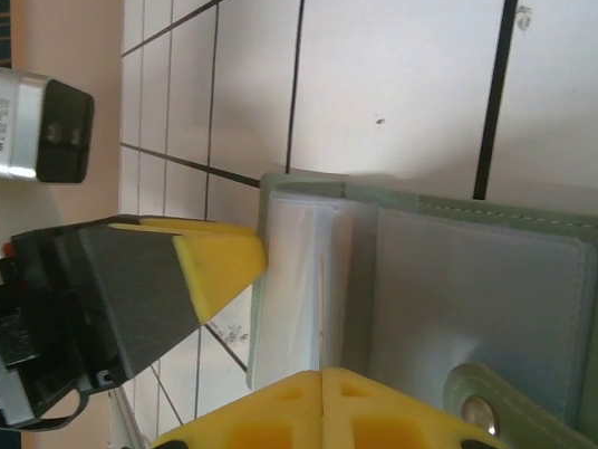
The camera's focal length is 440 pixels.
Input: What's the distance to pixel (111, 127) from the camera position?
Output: roughly 56.7 cm
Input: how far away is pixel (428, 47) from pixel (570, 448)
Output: roughly 10.4 cm
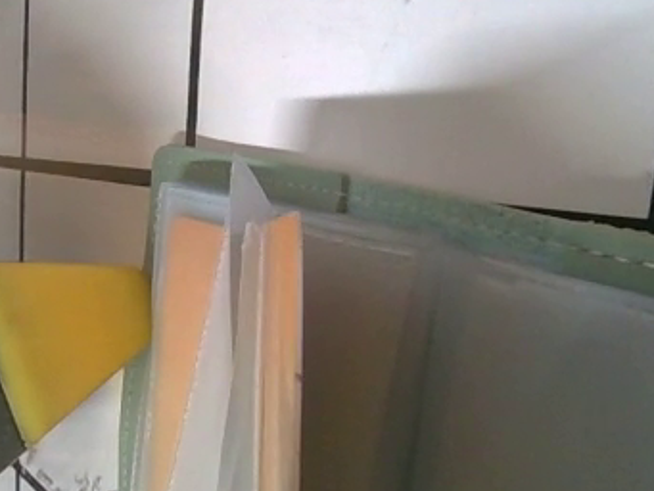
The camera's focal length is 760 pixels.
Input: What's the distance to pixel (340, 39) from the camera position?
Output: roughly 12.4 cm
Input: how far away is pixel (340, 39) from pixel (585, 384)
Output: roughly 6.6 cm
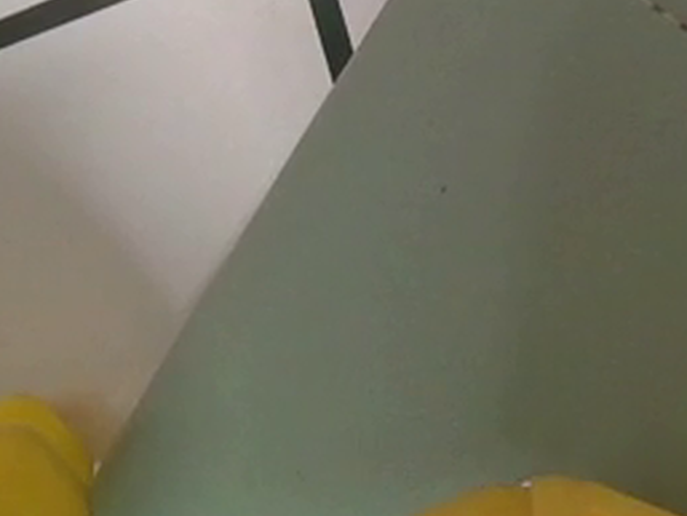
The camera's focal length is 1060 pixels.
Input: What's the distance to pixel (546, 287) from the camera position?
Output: roughly 10.8 cm
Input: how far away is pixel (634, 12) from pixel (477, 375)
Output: roughly 4.2 cm
